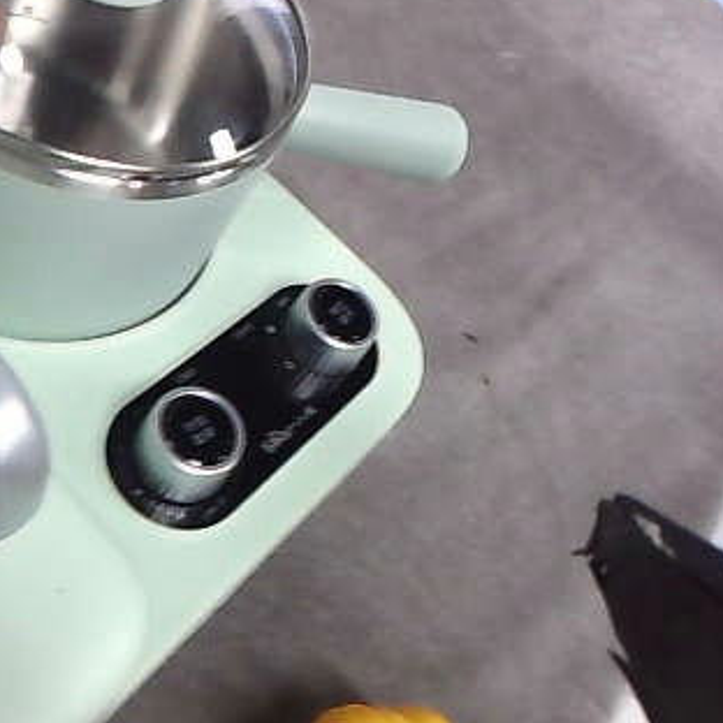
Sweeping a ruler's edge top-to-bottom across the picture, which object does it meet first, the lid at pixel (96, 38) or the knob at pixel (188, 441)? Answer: the lid
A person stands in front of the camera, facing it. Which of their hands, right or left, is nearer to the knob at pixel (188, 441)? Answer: right
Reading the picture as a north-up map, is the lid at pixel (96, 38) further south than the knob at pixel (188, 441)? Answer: no
